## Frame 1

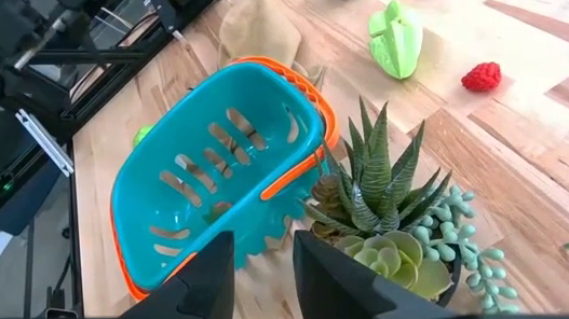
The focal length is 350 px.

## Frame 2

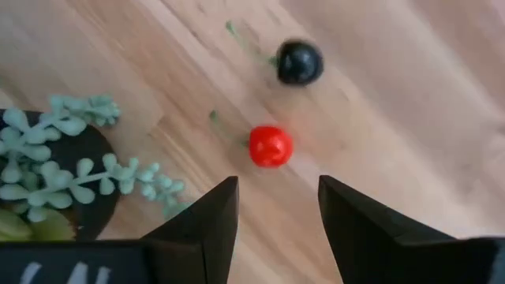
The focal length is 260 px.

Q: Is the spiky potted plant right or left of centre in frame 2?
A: Left.
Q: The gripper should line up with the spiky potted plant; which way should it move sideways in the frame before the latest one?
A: Right.
